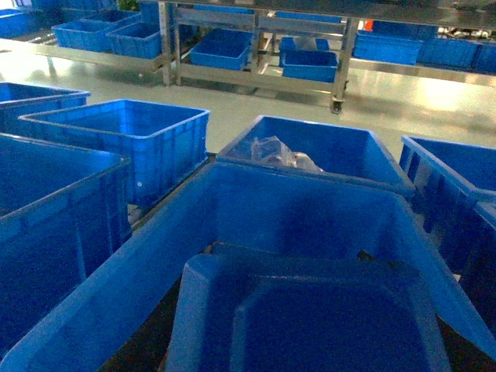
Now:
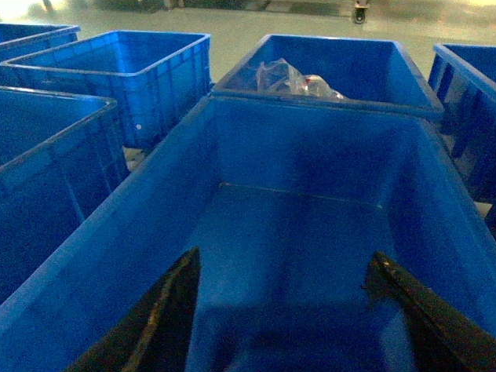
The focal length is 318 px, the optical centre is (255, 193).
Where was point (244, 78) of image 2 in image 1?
[241, 149]
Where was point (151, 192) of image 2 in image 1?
[163, 239]
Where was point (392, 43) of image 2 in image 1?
[367, 132]
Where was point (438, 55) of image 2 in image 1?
[406, 145]
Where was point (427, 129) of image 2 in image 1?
[402, 202]
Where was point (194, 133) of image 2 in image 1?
[200, 191]
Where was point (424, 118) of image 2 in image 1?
[399, 194]
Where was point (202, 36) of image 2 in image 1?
[203, 111]
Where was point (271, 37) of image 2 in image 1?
[264, 117]
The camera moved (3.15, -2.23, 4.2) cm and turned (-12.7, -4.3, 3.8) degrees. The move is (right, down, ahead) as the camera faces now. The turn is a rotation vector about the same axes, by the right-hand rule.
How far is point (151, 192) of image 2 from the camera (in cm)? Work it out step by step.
Same point in image 1: (163, 239)
Lens distortion: small
Without the rotation = (163, 239) rotated by (12.7, 4.3, -3.8) degrees = (190, 173)
Disparity in x = 190 - 151 = 39 px
Pixels from centre = 190 - 255 = -65 px
Depth = (focal length · move right - pixels from centre · move ahead) / disparity = (318 · 3.15 - (-65) · 4.2) / 39 = (1001.7 - (-273)) / 39 = 1274.7 / 39 = 32.7 cm
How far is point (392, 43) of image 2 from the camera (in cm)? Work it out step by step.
Same point in image 1: (367, 132)
Lens distortion: small
Without the rotation = (367, 132) rotated by (12.7, 4.3, -3.8) degrees = (397, 42)
Disparity in x = 397 - 392 = 5 px, too small to triangulate
Depth by eye ≈ 79.2 cm
